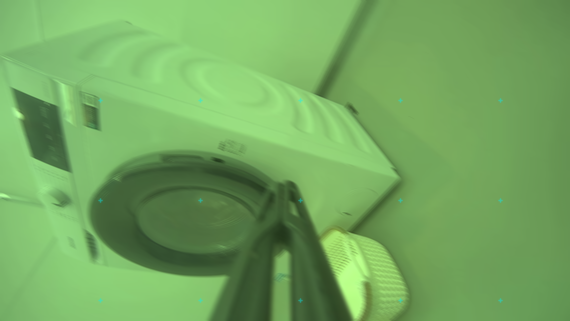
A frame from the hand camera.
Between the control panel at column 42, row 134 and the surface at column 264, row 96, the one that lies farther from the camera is the surface at column 264, row 96.
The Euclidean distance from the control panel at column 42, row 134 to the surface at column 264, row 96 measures 453 millimeters.
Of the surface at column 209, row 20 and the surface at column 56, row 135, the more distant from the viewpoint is the surface at column 209, row 20.
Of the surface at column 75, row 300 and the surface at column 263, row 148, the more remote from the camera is the surface at column 75, row 300.
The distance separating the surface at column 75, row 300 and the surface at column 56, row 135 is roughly 953 millimeters.
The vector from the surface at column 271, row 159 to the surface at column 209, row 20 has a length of 715 millimeters.
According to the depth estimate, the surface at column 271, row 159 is 463 millimeters from the camera.
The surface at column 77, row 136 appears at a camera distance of 378 millimeters.
